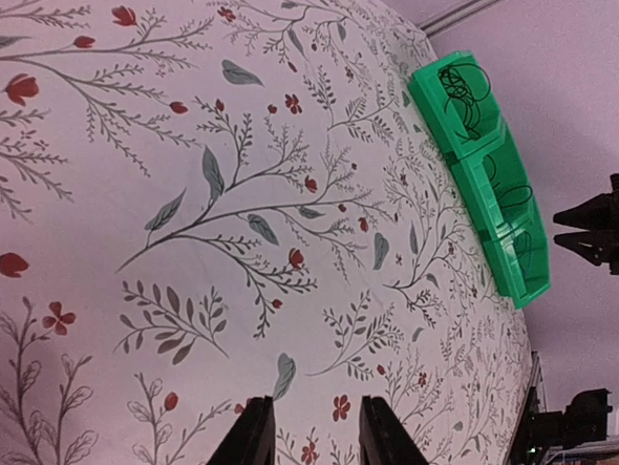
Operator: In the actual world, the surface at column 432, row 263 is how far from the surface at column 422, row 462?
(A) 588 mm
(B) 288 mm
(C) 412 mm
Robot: B
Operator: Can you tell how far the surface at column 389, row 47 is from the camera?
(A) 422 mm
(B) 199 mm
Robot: A
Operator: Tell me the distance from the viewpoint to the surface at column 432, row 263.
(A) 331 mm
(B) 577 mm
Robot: A
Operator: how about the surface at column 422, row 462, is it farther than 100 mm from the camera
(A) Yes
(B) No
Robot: B
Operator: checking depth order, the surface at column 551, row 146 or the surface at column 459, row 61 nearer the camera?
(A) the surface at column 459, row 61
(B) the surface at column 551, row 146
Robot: A
